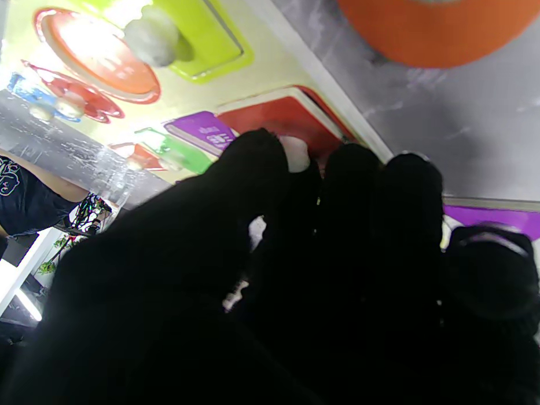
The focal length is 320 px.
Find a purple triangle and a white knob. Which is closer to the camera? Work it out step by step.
Purple triangle: at (535, 223), depth ≈ 10.7 cm
White knob: at (151, 32), depth ≈ 8.1 cm
Depths: 8.1 < 10.7
Closer to the camera: white knob
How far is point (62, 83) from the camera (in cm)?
15.1
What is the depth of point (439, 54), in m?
0.064
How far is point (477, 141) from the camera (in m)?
0.087
